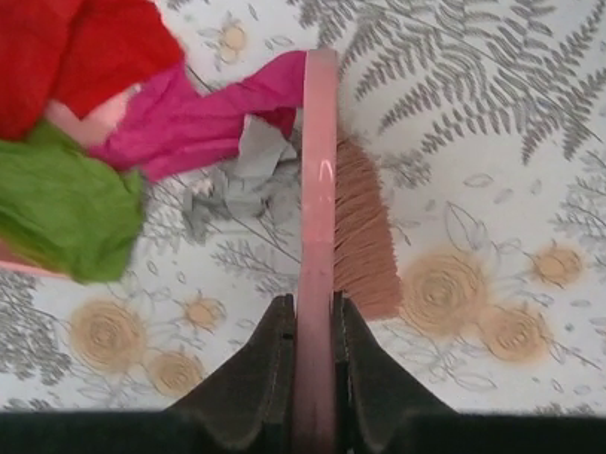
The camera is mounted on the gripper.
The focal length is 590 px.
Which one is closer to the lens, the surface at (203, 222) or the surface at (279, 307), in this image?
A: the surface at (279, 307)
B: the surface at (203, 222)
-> A
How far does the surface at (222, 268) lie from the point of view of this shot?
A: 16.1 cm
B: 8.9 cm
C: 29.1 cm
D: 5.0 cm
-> C
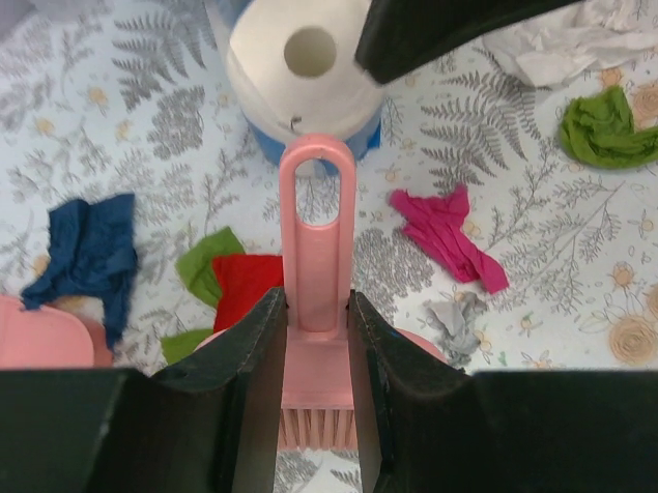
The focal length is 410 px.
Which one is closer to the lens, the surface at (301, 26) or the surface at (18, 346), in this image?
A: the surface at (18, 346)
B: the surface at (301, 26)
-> B
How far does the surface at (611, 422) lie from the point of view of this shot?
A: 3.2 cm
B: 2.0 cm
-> A
